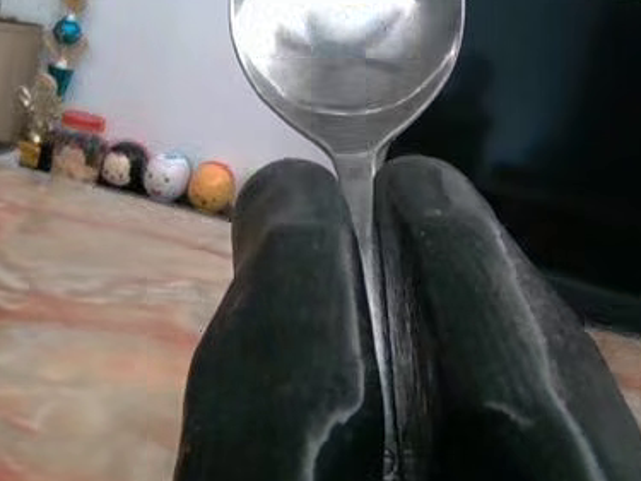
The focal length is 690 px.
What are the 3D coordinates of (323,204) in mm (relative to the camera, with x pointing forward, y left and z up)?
(85, 0, 5)

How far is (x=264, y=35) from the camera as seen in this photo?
0.115m

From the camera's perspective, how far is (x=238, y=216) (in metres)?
0.093

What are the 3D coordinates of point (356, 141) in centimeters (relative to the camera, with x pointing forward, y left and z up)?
(11.3, -0.6, 1.7)

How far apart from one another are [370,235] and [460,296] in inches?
1.40

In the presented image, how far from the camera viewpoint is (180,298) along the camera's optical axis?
0.631 meters

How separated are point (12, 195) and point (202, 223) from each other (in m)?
0.240

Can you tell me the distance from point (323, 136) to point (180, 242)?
0.704 m

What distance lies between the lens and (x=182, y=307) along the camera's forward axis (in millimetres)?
615

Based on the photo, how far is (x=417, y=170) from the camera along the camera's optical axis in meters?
0.092

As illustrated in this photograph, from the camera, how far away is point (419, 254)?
74 millimetres

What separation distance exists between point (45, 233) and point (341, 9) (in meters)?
0.660

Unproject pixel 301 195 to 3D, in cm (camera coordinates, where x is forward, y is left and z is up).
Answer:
(8.6, 0.3, 0.6)

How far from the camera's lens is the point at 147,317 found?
0.573m

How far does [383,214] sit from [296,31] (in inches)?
1.67

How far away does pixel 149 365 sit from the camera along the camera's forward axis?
1.642 ft

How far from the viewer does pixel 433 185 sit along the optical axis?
0.087 metres

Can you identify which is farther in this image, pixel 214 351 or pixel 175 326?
pixel 175 326

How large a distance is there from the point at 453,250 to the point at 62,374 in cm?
43.5
